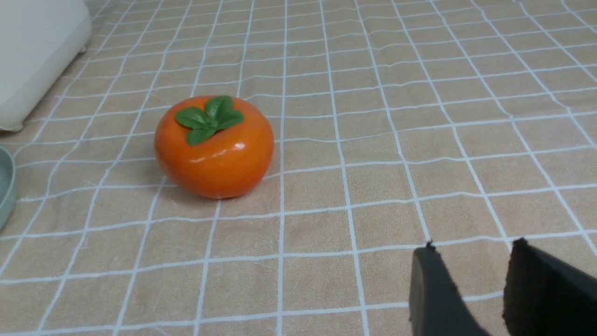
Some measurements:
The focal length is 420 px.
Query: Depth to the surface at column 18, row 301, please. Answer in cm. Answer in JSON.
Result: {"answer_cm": 28.4}
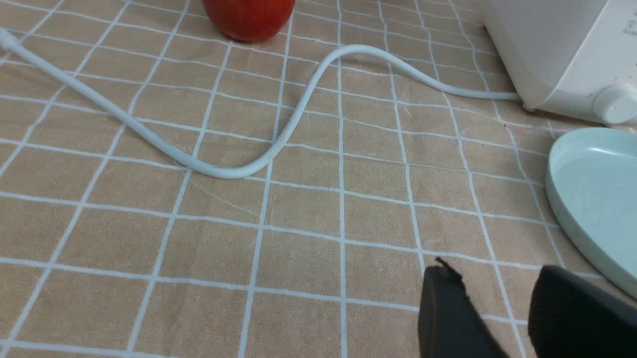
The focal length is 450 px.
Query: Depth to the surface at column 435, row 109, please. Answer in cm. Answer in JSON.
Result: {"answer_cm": 39.2}
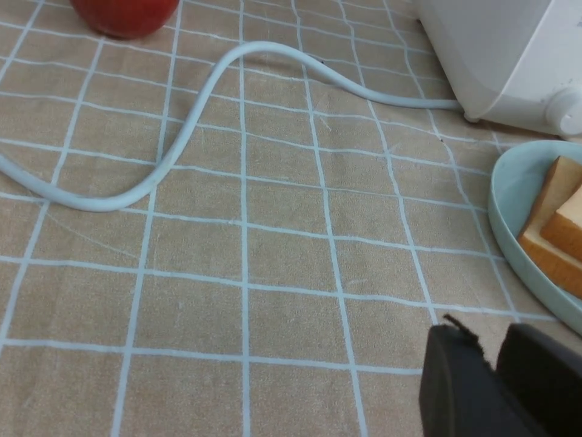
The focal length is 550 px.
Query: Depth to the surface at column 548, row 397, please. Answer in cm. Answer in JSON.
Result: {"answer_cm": 9.5}
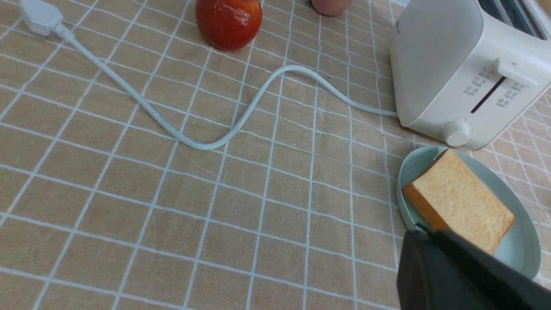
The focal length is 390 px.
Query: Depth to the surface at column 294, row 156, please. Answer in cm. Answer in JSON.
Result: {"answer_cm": 43.3}
